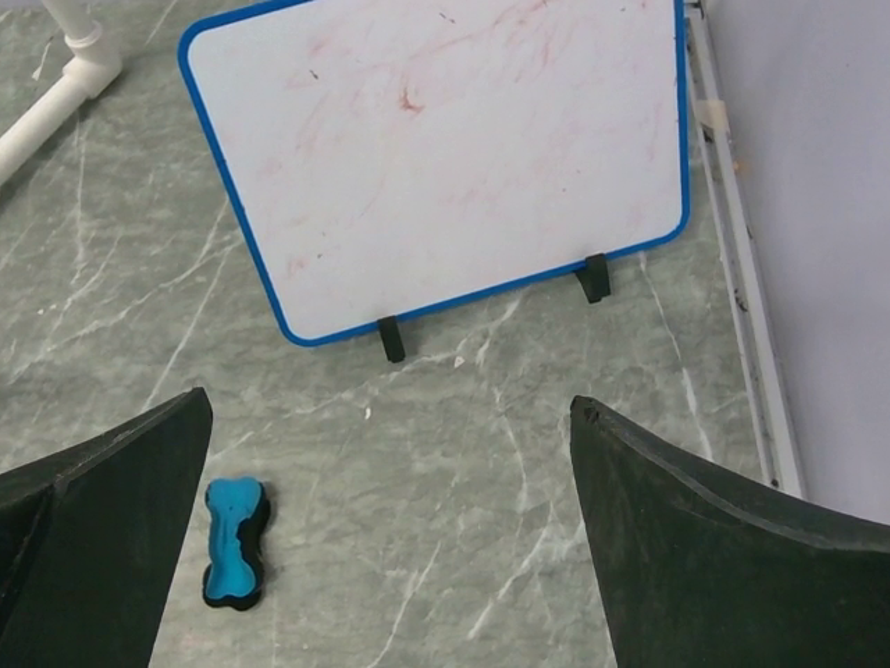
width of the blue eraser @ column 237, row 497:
3 cm
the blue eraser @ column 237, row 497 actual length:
8 cm
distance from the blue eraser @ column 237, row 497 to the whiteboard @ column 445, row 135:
27 cm
